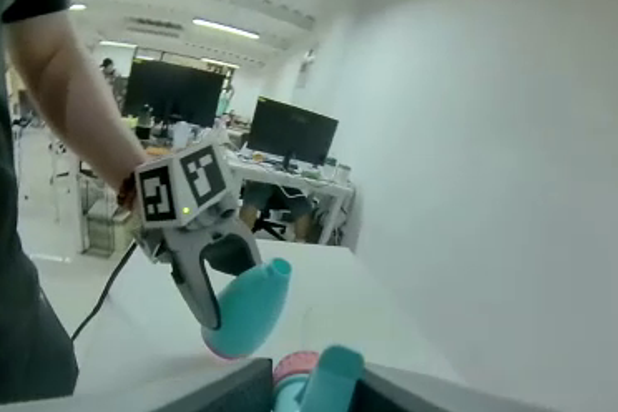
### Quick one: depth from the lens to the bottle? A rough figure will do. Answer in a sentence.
The distance from the camera to the bottle is 254 mm.

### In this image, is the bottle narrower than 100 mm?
Yes.

